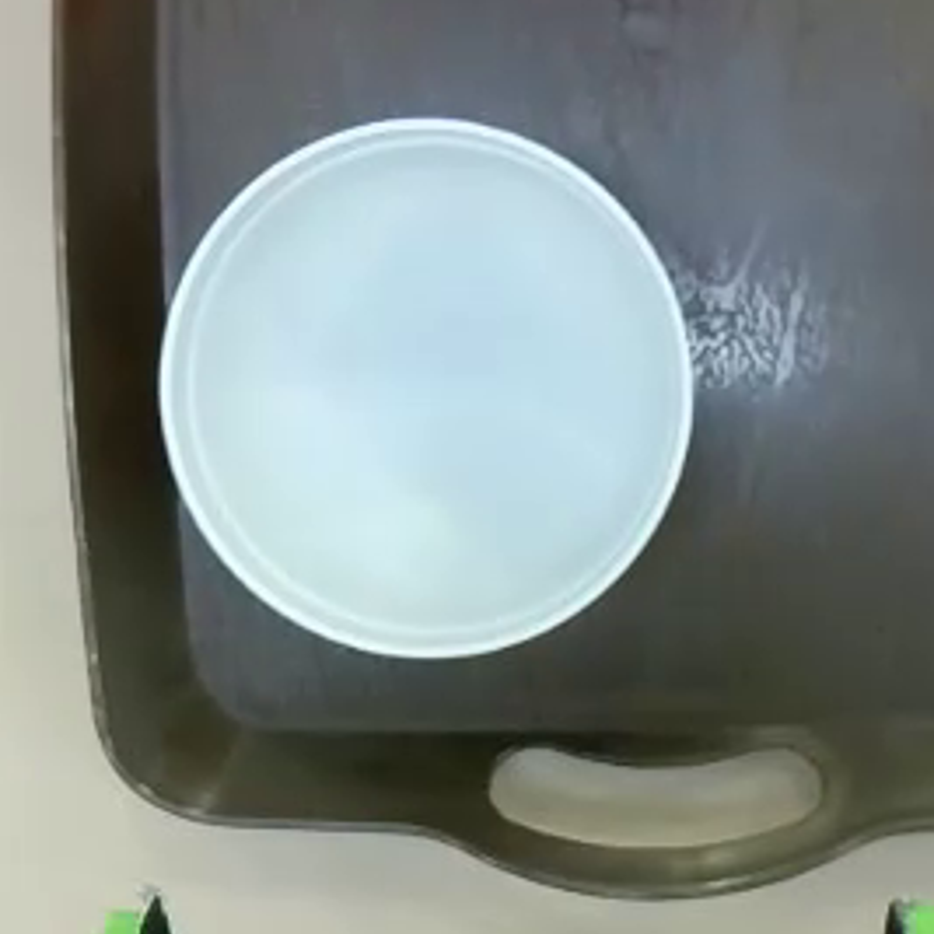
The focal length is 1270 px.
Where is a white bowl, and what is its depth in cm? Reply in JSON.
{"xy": [421, 348], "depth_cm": 30.3}
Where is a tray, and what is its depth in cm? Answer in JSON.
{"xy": [872, 29], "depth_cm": 28.6}
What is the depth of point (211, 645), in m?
0.335
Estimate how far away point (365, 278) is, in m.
0.292
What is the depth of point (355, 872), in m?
0.347
